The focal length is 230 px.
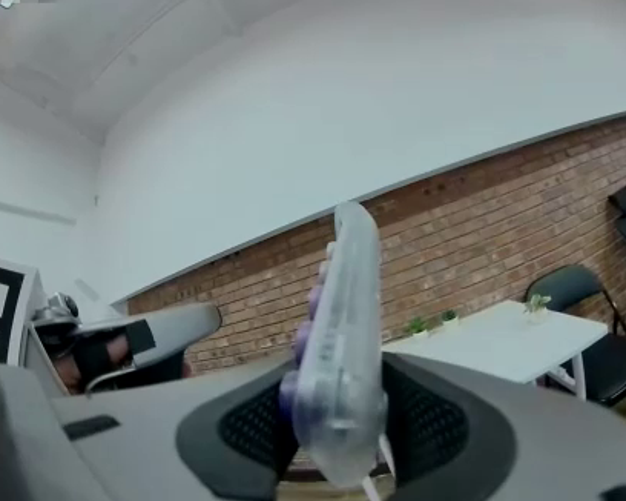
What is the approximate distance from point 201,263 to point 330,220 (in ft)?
2.44

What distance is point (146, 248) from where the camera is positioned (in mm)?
1371

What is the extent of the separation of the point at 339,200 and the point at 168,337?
90.8cm

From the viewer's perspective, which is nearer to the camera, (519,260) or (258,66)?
(519,260)

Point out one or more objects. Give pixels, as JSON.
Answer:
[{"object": "calculator", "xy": [338, 317]}]

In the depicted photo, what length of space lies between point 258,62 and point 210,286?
140.8cm

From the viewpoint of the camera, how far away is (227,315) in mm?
1288

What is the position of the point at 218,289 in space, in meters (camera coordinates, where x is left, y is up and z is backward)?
(0.550, -0.227, -1.321)

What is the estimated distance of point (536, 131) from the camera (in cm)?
69.9

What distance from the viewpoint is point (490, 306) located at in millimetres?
849

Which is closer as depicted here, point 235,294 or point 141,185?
point 235,294

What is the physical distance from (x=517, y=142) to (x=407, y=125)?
0.53m

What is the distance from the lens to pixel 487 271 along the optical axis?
2.843 feet

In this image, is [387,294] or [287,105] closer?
[387,294]

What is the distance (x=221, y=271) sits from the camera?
1.32m

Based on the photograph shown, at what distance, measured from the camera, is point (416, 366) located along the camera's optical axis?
0.273ft

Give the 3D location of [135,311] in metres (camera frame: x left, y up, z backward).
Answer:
(1.380, -0.471, -1.592)

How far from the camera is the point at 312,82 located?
3.531 ft
